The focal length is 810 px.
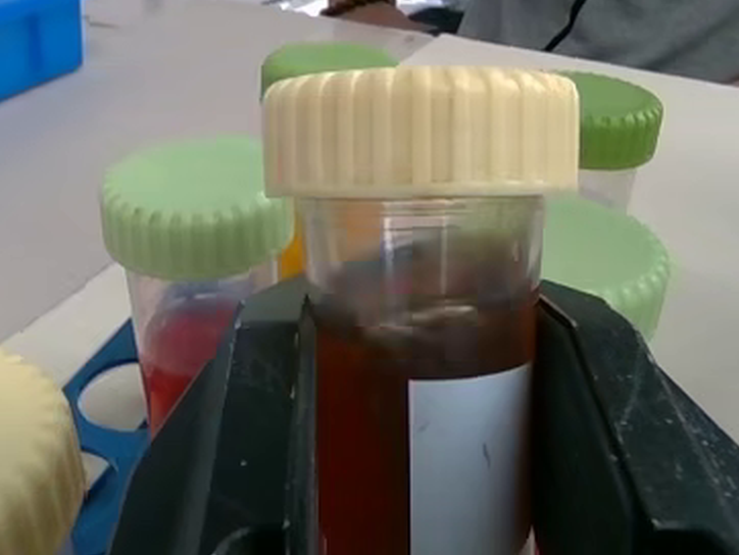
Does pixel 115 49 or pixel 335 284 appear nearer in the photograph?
pixel 335 284

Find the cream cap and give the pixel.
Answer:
(421, 135)

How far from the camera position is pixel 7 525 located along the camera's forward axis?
8.7 cm

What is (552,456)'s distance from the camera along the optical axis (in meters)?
0.079

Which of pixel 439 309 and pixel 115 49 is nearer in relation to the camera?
pixel 439 309

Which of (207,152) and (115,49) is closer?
(207,152)

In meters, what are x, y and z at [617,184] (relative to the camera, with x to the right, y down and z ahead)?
(0.056, -0.021, 0.184)

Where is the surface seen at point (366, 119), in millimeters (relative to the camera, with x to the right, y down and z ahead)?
(0, -14, 72)

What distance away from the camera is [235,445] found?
6.4 cm

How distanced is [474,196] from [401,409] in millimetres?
22

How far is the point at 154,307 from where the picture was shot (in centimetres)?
14.6

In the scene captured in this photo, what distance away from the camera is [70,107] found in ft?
1.579

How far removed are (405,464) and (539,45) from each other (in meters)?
0.832

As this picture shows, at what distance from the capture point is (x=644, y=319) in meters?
0.119

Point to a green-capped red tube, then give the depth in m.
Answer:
(188, 264), 0.137 m

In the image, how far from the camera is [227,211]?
0.135 meters

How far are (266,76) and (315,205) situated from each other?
0.432 feet

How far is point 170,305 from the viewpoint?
0.474 feet

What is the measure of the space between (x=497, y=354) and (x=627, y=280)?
48mm
